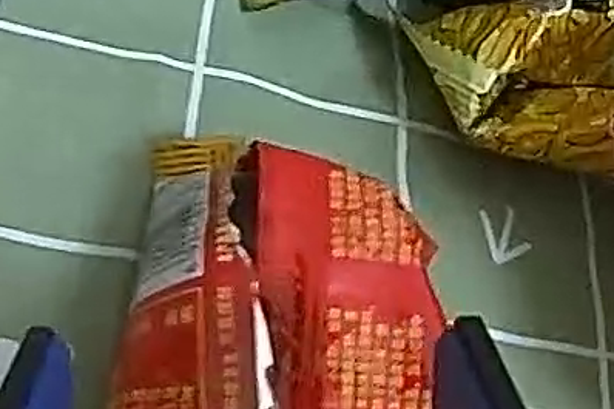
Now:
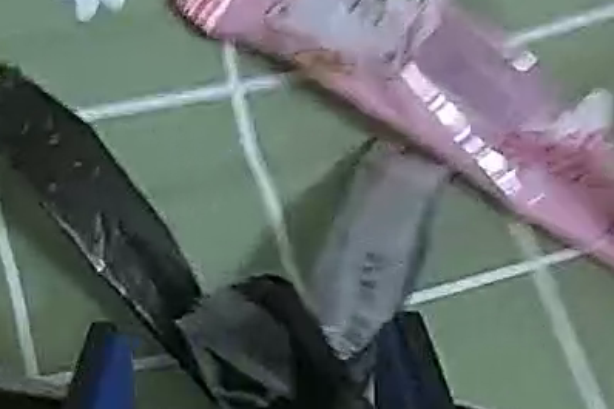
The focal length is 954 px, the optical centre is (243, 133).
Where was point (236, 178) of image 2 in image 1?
hidden
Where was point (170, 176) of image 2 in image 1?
hidden
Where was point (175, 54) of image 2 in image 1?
out of view
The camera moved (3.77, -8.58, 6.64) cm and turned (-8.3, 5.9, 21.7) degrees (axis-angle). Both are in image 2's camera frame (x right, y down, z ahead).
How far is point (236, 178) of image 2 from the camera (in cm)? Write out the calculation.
Match in image 1: hidden, so can't triangulate
Depth by eye ≈ 17.7 cm
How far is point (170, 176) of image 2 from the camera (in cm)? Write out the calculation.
Match in image 1: hidden, so can't triangulate
Depth by eye ≈ 17.4 cm
